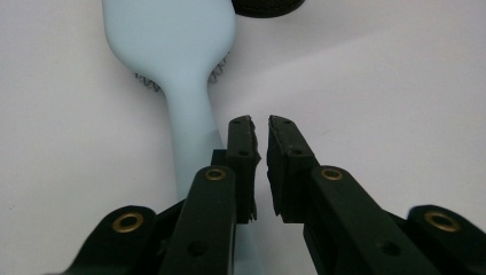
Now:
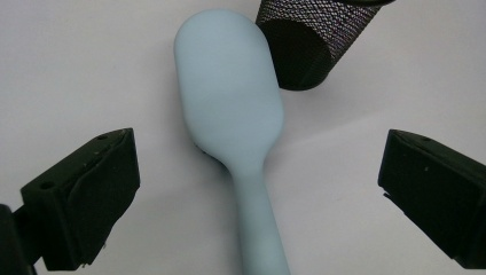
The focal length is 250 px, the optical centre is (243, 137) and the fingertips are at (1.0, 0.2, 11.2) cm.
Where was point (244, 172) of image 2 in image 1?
[178, 87]
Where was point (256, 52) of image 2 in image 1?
out of view
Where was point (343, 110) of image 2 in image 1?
[329, 33]
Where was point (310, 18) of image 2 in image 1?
out of view
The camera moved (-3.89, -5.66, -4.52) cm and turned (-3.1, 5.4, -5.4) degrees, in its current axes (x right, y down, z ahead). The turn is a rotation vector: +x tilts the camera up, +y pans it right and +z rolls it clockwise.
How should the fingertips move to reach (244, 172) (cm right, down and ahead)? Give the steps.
Same point in image 1: (178, 87)
Lens distortion: small
With the camera's turn undone = (178, 87) rotated by (3.1, -5.4, 5.4) degrees = (157, 64)
Shift in y = 64 − 172 = -108 px
Pixels from centre = 64 − 137 = -73 px
Depth = (focal length × move down − pixels from centre × move ahead) ÷ shift = (250 × (-5.66) − (-73) × (-4.52)) ÷ (-108) = (-1415 − 329.96) ÷ (-108) = -1744.96 ÷ (-108) = 16.2 cm
Right of the camera = (x − centre x) × depth ÷ focal length = (244 − 243) × 16.2 ÷ 250 = 0.1 cm
Down from the camera = (y − centre y) × depth ÷ focal length = (172 − 137) × 16.2 ÷ 250 = 2.3 cm
Offset = (right, down, depth) − fingertips = (0.1, 2.3, 16.2) − (1.0, 0.2, 11.2) = (-0.9, 2.1, 5.0) cm
If I closed now, would that point be between the fingertips? no
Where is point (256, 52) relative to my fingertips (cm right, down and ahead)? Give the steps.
Same point in image 1: out of view, so can't triangulate
Depth ≈ 18.2 cm
Right of the camera = (x − centre x) × depth ÷ focal length = (256 − 243) × 18.2 ÷ 250 = 0.9 cm
Down from the camera = (y − centre y) × depth ÷ focal length = (52 − 137) × 18.2 ÷ 250 = -6.2 cm
Offset = (right, down, depth) − fingertips = (0.9, -6.2, 18.2) − (1.0, 0.2, 11.2) = (-0.1, -6.4, 7.0) cm
If I closed now, would that point be between the fingertips? no
